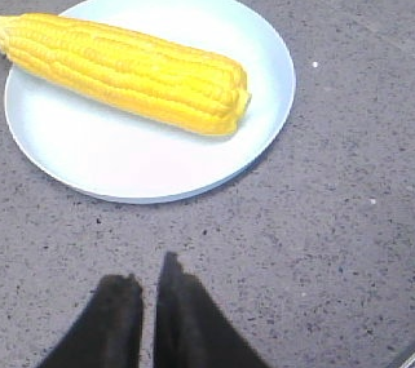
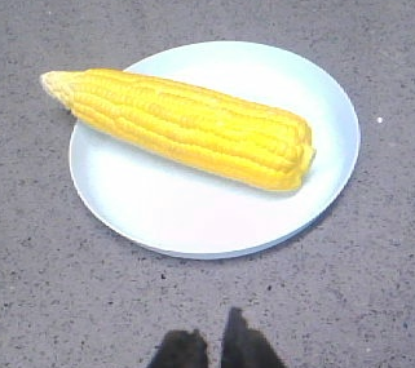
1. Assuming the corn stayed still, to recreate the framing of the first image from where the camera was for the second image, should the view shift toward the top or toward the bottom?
toward the bottom
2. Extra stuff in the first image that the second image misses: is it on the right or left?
right
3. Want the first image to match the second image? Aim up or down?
up
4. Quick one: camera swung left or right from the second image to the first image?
right
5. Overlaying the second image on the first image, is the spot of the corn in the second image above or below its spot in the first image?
below
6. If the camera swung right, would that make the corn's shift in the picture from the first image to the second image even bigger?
no
